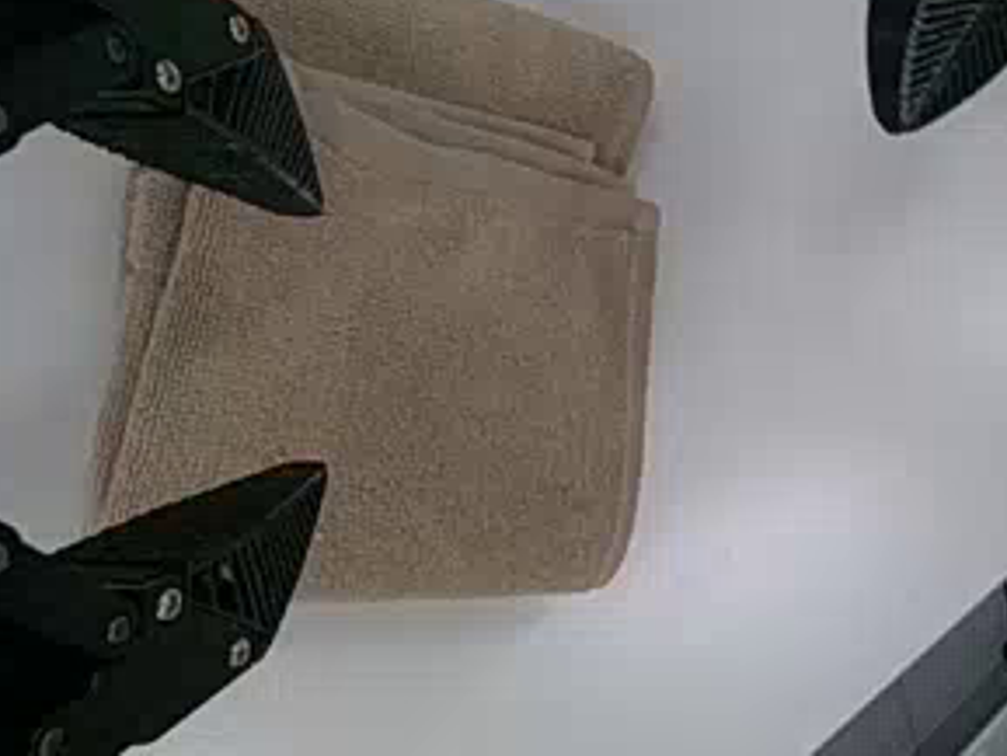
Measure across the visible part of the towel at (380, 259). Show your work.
Physical size ≈ 18.8 cm
Edges: (358, 596), (395, 53)
Size in pixels = √((395 - 358)² + (596 - 53)²) = 544 px
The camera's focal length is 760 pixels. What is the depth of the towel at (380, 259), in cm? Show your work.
Depth = focal length · physical size / size in pixels = 760 · 18.8 / 544 = 26.3 cm
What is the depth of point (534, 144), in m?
0.29
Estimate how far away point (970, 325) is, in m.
0.45
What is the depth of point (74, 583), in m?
0.11
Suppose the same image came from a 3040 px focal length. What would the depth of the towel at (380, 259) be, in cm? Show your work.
Depth = focal length · physical size / size in pixels = 3040 · 18.8 / 544 = 105.1 cm
